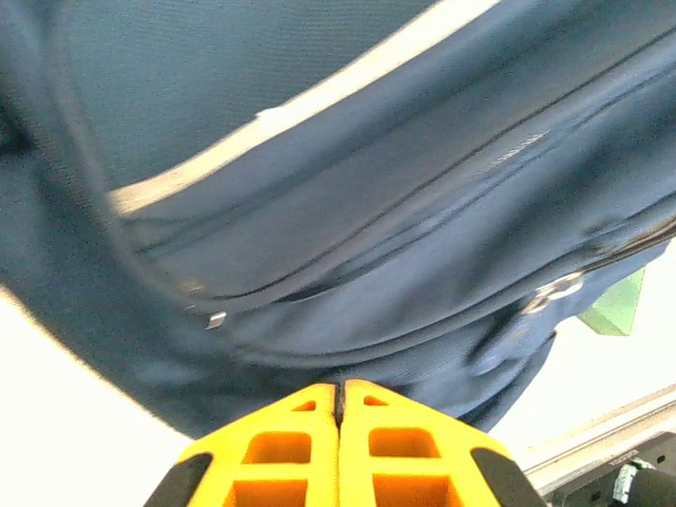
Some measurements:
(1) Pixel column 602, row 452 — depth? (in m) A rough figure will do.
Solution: 0.39
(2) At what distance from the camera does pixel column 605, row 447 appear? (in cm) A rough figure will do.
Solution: 39
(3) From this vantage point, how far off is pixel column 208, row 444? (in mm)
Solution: 67
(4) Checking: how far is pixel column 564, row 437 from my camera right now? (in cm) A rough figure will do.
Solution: 36
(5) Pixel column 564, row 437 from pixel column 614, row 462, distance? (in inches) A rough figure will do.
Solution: 3
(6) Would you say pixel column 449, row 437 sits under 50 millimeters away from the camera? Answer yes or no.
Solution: No
